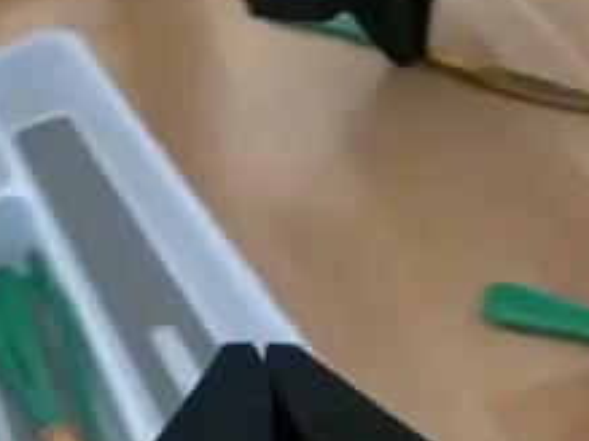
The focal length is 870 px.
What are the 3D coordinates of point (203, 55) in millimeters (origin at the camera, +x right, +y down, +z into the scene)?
(-59, -104, 559)

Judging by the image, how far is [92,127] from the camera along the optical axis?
0.477 m

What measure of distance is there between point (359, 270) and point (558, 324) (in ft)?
0.285

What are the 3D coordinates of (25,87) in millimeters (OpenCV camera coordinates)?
(-155, -77, 495)

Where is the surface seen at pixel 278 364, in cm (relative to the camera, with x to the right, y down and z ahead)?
(-0.2, 1.6, 9.9)

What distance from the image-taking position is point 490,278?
1.293 ft

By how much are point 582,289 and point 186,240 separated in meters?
0.166

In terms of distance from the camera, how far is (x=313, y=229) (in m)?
0.427

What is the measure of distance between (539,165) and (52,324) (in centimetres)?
24.5

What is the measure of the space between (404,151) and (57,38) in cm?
20.1

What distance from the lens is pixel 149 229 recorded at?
42.3cm

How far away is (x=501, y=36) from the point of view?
53.6cm

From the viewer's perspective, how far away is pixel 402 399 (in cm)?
35.0

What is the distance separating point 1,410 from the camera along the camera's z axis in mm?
350

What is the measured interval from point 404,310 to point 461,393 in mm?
47

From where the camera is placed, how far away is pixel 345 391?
0.093 metres

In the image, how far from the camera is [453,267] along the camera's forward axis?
0.400 metres
